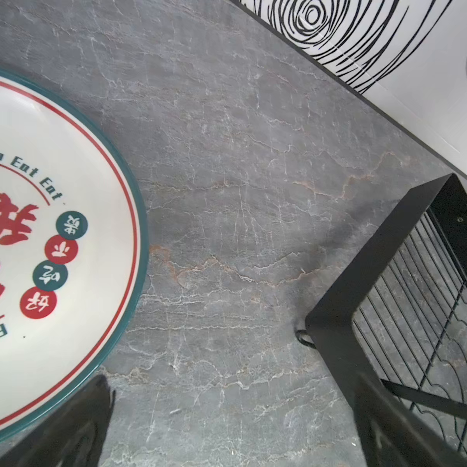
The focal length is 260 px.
How far left or right of the fingertips is the red-character plate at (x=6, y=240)? (Unit: meters) Just the number. Positive means right.
Answer: -0.141
Up or down from the gripper's aim in the wrist cam: how far to the red-character plate? (Unit: meters) Just the number. Count up as positive.
Answer: +0.013
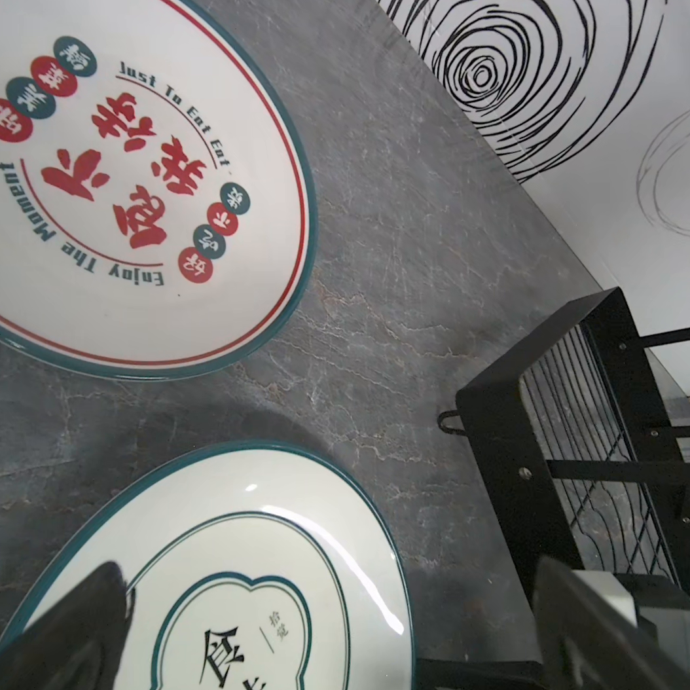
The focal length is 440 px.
How far left or right of the fingertips is the teal-and-red-rimmed plate at (x=73, y=162)? (Unit: meters) Just the number. Count right as positive.
Answer: -0.121
Up or down from the gripper's aim in the wrist cam: how far to the teal-and-red-rimmed plate at (x=73, y=162)? (Unit: meters) Just the number. Count up as positive.
Answer: +0.060
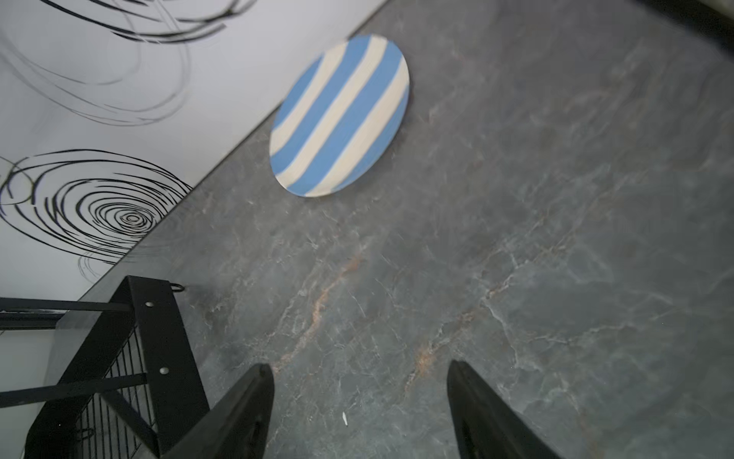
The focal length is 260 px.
How far left or right of the fingertips is the racked blue-striped plate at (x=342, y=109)? (Unit: meters) Just the number. Count right as positive.
Answer: -0.023
Up or down from the gripper's aim in the wrist cam: how far to the racked blue-striped plate? (Unit: meters) Just the number. Positive means up.
Answer: +0.070
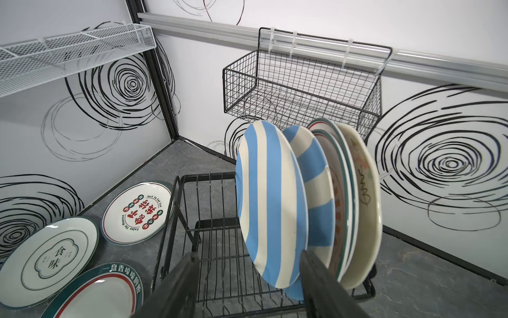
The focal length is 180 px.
How far left or right of the fingertips is the racked blue-striped plate at (x=263, y=141)? (Unit: meters) Just the number. Positive means right.
Answer: +0.015
Up or down from the gripper's aim in the wrist cam: how far to the racked blue-striped plate at (x=263, y=141)? (Unit: meters) Just the number. Count up as positive.
Answer: +0.014
